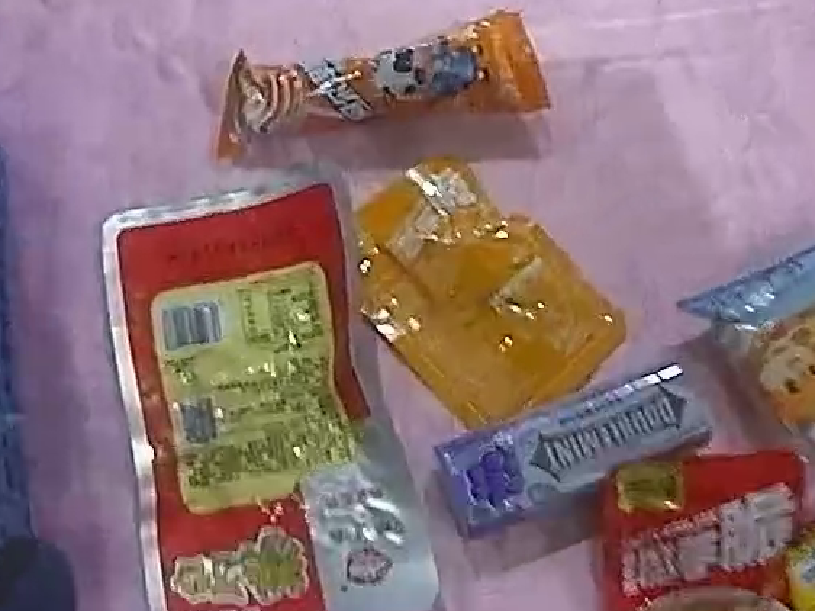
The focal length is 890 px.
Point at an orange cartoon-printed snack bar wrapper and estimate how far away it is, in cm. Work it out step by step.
Pixel: (476, 66)
Edges: (224, 107), (536, 58)
Size in pixels = √((536 − 224)² + (107 − 58)²) = 316 px
True size ≈ 10.8 cm
Depth = focal length × true size / size in pixels = 890 × 10.8 / 316 = 30.4 cm
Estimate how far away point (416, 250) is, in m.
0.287
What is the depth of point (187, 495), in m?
0.261
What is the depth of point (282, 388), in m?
0.271
